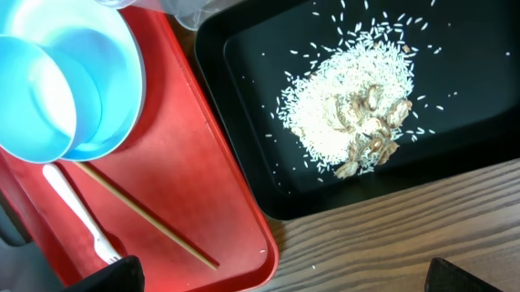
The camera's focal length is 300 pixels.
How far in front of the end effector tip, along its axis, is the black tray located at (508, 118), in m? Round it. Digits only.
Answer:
0.17
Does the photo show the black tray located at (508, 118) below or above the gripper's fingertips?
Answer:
above
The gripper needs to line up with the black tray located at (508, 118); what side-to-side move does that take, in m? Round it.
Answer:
right: 0.19
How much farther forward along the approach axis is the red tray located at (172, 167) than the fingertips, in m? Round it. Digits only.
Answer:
0.22
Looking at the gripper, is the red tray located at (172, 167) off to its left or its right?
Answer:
left
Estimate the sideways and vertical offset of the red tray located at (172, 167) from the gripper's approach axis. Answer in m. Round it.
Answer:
left: 0.12; down: 0.07
